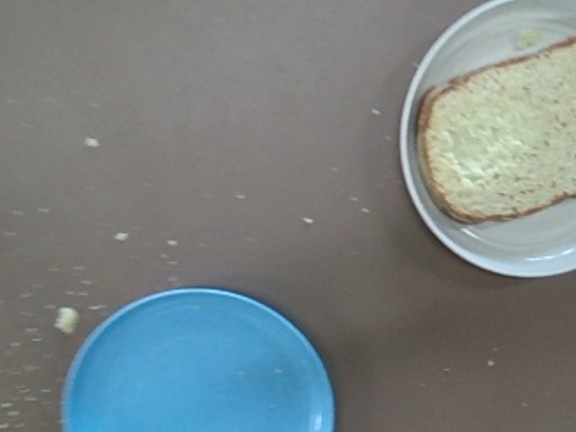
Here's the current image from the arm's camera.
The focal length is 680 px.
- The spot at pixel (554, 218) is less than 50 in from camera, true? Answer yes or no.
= Yes
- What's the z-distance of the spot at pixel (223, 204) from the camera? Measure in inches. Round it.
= 20
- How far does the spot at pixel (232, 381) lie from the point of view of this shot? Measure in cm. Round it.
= 51
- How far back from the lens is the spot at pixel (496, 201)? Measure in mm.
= 483
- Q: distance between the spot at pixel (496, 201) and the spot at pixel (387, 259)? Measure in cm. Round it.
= 9
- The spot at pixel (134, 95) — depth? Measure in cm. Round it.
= 50
